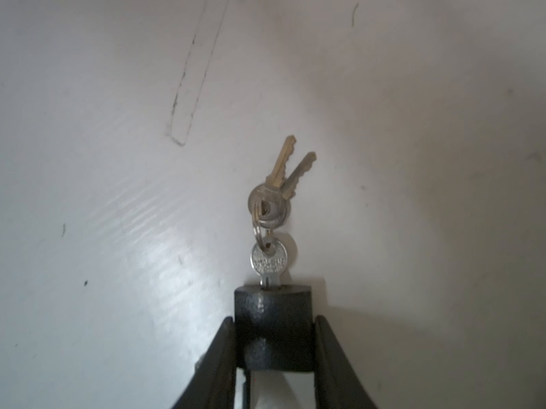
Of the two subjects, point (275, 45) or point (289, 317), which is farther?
point (275, 45)

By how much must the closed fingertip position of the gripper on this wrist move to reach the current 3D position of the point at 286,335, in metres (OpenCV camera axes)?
(0.005, -0.001, -0.006)

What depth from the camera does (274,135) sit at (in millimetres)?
110

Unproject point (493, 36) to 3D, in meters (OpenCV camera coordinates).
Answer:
(0.103, -0.074, 0.104)

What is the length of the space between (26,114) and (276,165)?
0.14 metres

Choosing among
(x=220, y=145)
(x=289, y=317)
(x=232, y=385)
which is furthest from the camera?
(x=220, y=145)

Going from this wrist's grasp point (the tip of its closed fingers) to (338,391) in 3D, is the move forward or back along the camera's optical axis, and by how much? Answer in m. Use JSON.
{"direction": "back", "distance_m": 0.030}

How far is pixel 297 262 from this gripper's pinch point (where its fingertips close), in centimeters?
2.7

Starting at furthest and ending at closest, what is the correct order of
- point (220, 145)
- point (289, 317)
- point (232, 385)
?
point (220, 145)
point (289, 317)
point (232, 385)

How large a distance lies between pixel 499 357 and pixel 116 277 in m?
0.17

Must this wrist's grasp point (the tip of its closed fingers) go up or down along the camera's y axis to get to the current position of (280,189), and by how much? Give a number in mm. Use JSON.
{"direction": "up", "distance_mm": 55}

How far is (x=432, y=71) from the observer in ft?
0.34

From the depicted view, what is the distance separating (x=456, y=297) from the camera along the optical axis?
0.316ft

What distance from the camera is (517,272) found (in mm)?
95

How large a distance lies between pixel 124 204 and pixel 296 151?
88mm

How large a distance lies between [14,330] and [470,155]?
227 millimetres

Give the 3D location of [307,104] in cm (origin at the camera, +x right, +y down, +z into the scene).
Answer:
(1.7, -4.6, 11.0)

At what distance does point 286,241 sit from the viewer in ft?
0.34

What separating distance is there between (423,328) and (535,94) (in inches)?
4.32

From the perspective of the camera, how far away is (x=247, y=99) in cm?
11.3

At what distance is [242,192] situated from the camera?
10.9 cm

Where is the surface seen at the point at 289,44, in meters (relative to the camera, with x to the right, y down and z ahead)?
(0.008, -0.076, 0.114)

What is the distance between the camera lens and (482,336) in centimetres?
9.4

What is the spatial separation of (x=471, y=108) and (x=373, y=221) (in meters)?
0.07

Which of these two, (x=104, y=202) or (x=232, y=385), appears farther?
(x=104, y=202)

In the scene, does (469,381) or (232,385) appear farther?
(469,381)

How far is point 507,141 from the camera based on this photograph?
100 mm
